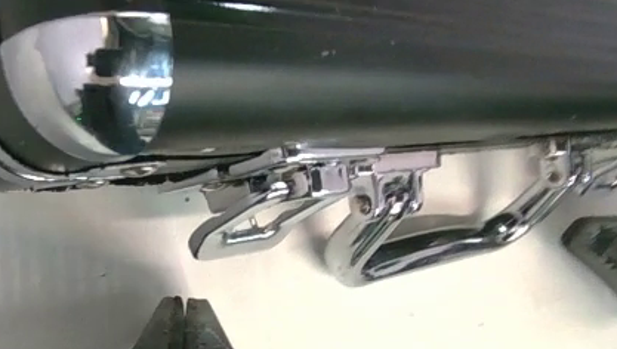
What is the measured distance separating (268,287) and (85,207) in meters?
0.06

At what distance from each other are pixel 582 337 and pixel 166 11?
0.908 feet

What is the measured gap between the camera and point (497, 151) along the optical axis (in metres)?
0.26

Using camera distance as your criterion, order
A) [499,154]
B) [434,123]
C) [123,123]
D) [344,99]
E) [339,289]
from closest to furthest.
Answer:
[123,123]
[344,99]
[434,123]
[339,289]
[499,154]

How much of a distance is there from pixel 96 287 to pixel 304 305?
6.5 cm

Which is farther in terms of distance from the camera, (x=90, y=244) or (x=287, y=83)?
(x=90, y=244)

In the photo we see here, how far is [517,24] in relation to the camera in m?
0.14

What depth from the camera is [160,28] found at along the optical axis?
0.253ft

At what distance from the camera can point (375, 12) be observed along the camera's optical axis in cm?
10.7

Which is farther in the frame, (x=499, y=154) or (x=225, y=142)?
(x=499, y=154)

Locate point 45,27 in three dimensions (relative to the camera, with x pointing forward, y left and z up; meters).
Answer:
(0.072, 0.031, 0.017)

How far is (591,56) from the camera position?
0.532 feet

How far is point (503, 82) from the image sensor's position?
0.13 metres

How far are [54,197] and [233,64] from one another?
0.07 metres

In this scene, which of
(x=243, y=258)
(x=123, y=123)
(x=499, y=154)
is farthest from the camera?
(x=499, y=154)

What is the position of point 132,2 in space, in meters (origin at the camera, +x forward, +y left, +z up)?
(0.075, 0.021, 0.020)

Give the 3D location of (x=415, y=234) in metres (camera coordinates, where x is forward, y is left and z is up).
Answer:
(0.217, -0.034, -0.020)

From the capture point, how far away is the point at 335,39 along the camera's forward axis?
0.327 feet

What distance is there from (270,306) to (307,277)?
0.053ft

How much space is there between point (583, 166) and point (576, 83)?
8.6 cm

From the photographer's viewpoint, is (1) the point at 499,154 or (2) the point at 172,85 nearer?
(2) the point at 172,85

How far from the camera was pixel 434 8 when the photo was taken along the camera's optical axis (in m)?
0.12

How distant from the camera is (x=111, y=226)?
139 mm
